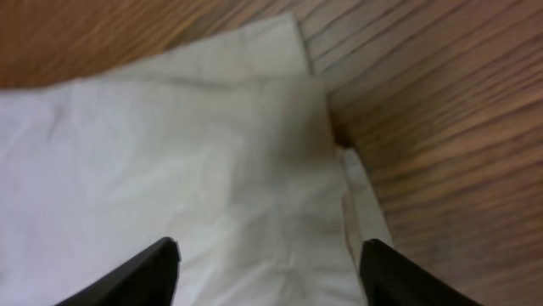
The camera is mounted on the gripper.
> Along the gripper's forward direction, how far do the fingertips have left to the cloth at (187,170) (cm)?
8 cm
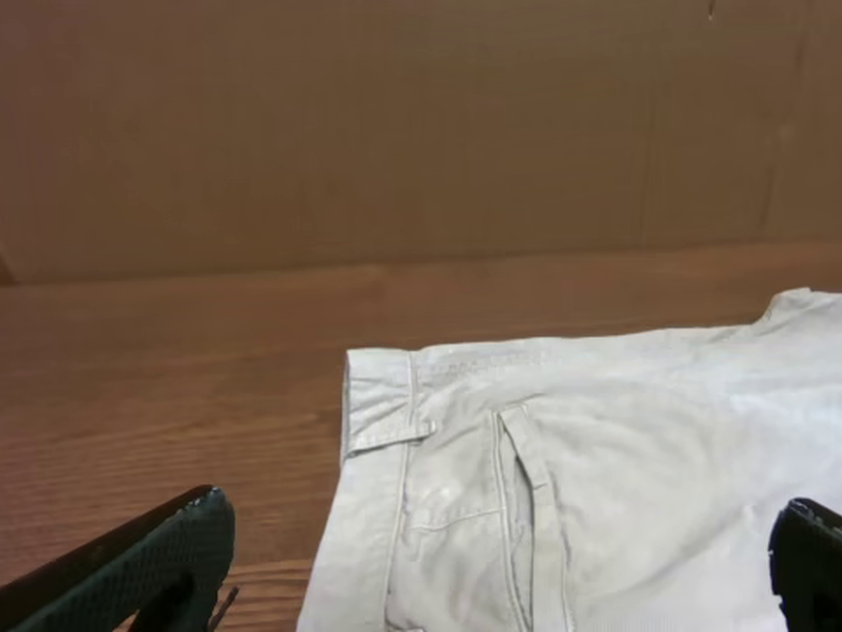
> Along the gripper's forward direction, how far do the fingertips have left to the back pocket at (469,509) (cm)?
15 cm
